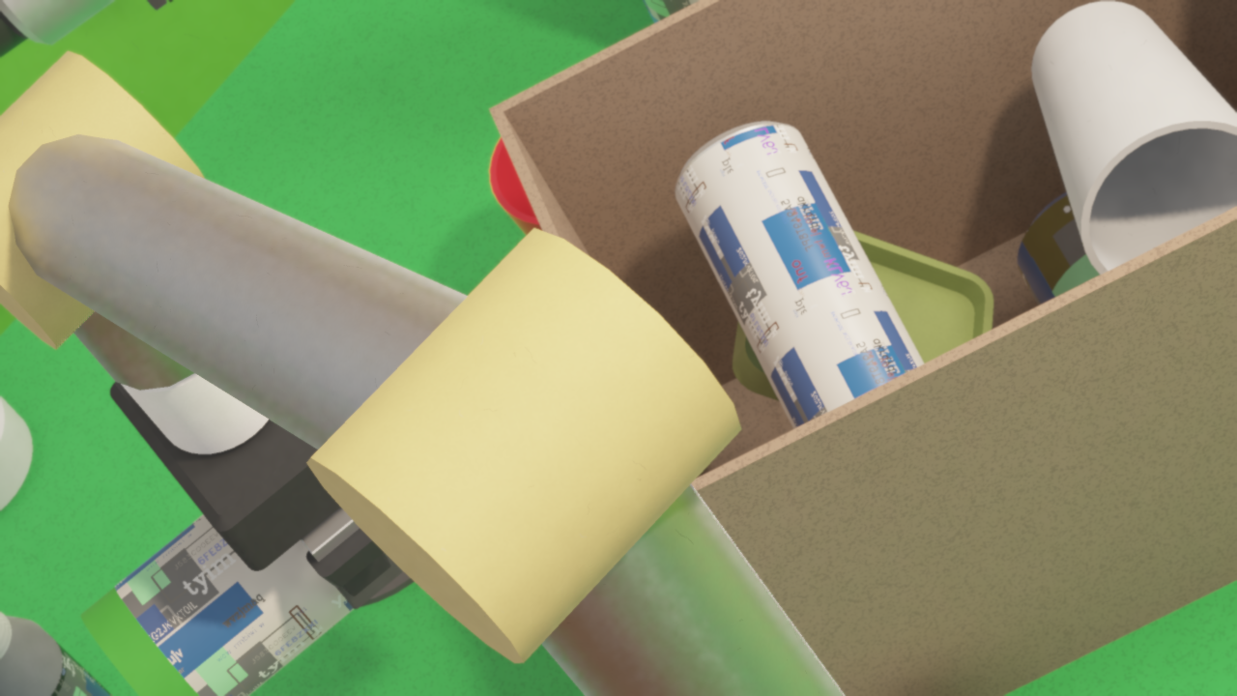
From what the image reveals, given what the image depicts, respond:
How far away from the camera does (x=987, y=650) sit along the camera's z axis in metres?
1.12

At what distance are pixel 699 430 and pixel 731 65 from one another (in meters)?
0.57

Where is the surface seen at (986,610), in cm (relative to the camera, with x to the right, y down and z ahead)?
(13.8, 9.9, 110.3)

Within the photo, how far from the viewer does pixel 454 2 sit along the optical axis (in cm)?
145.8

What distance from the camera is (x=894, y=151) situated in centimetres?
119.8

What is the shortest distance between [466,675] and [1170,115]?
0.40m

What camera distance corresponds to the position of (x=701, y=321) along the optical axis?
1.24m

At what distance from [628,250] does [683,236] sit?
2.4cm

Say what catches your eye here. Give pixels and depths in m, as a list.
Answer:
- cup (1119, 107): 1.053 m

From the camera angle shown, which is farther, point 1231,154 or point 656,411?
point 1231,154

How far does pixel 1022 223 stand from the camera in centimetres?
126.1

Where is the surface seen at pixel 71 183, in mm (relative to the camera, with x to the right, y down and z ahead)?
(-148, -45, 795)

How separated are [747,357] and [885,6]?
151 mm

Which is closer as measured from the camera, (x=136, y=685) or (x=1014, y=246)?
(x=136, y=685)

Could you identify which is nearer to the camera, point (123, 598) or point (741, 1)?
point (123, 598)

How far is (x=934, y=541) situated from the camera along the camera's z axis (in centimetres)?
105.6

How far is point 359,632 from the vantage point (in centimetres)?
127.2

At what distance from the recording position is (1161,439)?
105.6 centimetres
